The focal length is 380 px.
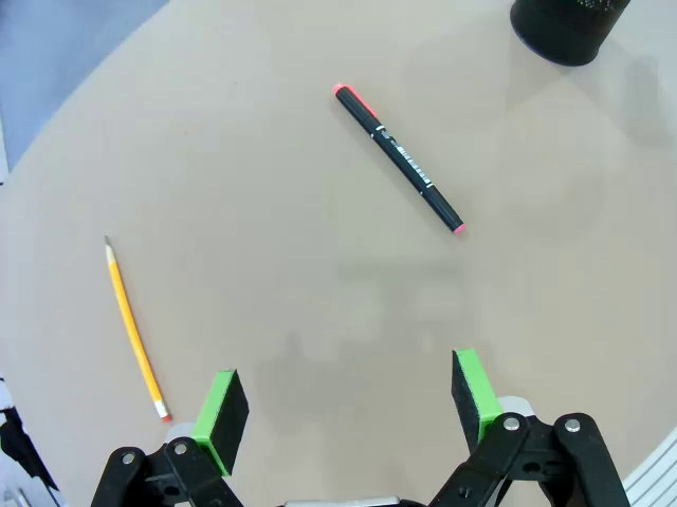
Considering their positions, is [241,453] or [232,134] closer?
[241,453]

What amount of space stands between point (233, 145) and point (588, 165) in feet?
0.87

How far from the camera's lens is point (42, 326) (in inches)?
11.54

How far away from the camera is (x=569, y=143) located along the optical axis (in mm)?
236

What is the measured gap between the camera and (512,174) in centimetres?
24.2

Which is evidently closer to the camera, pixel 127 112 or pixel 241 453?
pixel 241 453

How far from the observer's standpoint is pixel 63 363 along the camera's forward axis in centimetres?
28.5

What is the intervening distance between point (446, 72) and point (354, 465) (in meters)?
0.29

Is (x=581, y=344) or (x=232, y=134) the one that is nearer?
(x=581, y=344)

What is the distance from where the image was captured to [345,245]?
10.02 inches

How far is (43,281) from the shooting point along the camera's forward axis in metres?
0.30

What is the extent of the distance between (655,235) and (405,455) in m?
0.24

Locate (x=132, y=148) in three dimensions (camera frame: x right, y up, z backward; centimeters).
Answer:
(-18.5, 10.0, -29.2)

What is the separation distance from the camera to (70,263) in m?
0.29

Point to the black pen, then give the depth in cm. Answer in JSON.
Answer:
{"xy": [400, 160], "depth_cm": 24.6}

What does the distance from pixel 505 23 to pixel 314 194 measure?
8.38 inches

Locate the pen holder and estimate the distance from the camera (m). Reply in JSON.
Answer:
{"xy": [565, 27], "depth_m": 0.203}

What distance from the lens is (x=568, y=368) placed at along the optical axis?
0.732 ft

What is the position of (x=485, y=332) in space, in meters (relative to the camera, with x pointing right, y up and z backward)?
(0.092, -0.045, -0.235)
